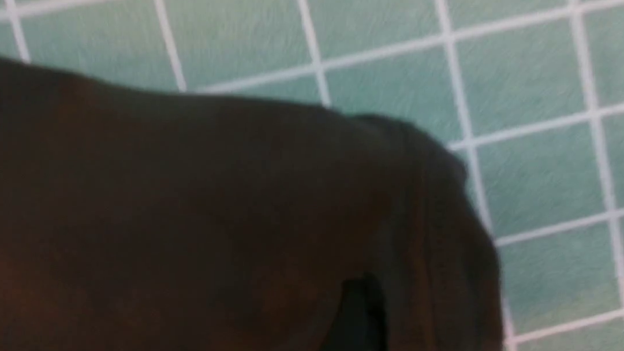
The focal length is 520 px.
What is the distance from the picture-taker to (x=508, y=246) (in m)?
0.21

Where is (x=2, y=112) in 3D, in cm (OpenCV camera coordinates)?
(-11.0, -2.2, 19.0)

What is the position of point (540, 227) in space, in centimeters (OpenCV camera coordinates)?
(9.1, 2.1, 20.6)

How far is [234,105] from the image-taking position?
0.19 meters

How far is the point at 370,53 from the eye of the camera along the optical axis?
0.20 meters

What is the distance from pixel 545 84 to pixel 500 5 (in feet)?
0.12

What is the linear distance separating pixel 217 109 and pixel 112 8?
2.06 inches

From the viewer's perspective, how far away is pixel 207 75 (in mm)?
197

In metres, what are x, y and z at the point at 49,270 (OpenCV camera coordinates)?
(-0.093, 0.034, 0.189)

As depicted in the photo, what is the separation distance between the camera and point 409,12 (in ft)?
0.65

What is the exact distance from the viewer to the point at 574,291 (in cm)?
21.0

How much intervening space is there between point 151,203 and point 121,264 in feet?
0.08

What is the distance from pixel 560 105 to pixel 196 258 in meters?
0.15

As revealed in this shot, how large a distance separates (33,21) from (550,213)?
0.21 metres

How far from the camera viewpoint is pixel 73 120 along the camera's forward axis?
19.0cm

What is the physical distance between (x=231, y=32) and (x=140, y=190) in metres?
0.07

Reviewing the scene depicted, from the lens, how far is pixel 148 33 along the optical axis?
19.5cm

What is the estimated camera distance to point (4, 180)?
188mm
